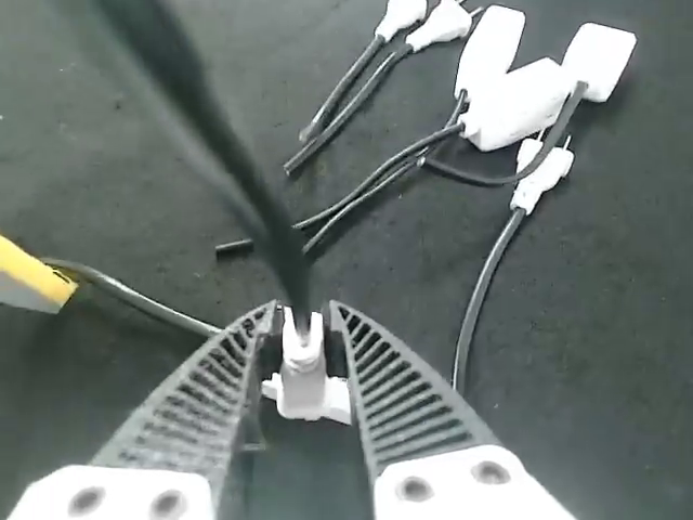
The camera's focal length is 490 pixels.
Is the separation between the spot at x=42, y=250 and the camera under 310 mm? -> yes
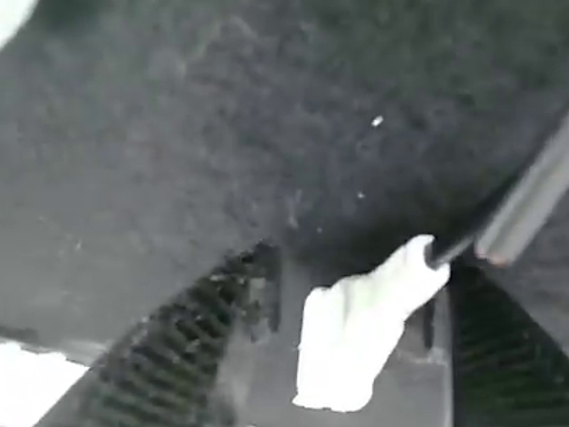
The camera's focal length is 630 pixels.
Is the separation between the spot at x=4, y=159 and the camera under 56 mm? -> no
